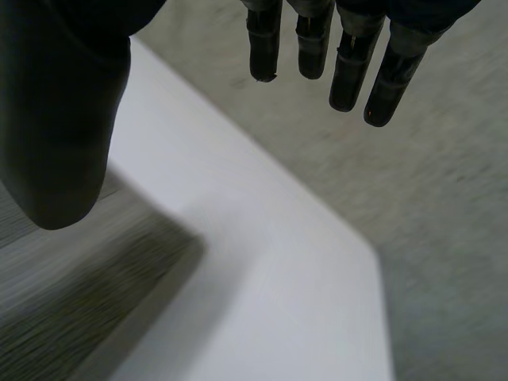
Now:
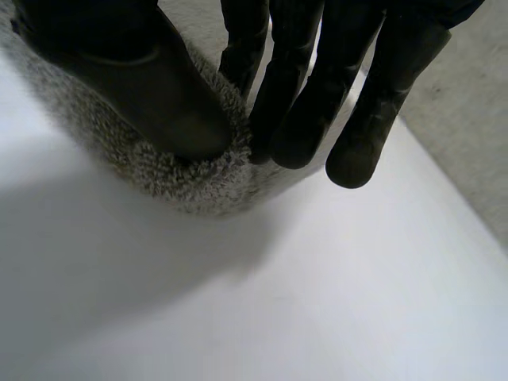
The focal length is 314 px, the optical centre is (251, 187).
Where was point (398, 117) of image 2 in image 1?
[217, 110]
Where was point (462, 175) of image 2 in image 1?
[279, 150]
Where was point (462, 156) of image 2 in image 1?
[275, 134]
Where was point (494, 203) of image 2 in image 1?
[308, 168]
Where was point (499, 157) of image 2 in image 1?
[300, 129]
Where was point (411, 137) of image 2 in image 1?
[230, 126]
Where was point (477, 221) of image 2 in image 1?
[298, 186]
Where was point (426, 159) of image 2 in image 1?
[245, 143]
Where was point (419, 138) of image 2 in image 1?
[239, 125]
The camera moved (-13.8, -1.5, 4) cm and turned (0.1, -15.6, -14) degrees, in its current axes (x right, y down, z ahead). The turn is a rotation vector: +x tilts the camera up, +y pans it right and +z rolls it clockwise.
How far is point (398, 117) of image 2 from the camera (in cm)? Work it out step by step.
In image 1: (217, 110)
Lens distortion: small
Without the rotation = (217, 110) rotated by (-0.1, 15.6, 14) degrees = (322, 114)
Shift in x = 322 - 398 = -76 px
Pixels from centre = 322 - 251 = 71 px
Depth = (focal length * move right - pixels from centre * move ahead) / shift = (314 * (-13.8) - 71 * 4) / (-76) = (-4333.2 - 284) / (-76) = -4617.2 / (-76) = 60.8 cm
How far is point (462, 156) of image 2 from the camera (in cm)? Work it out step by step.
In image 1: (275, 134)
Lens distortion: small
Without the rotation = (275, 134) rotated by (-0.1, 15.6, 14) degrees = (377, 150)
Shift in x = 377 - 462 = -85 px
Pixels from centre = 377 - 251 = 126 px
Depth = (focal length * move right - pixels from centre * move ahead) / shift = (314 * (-13.8) - 126 * 4) / (-85) = (-4333.2 - 504) / (-85) = -4837.2 / (-85) = 56.9 cm
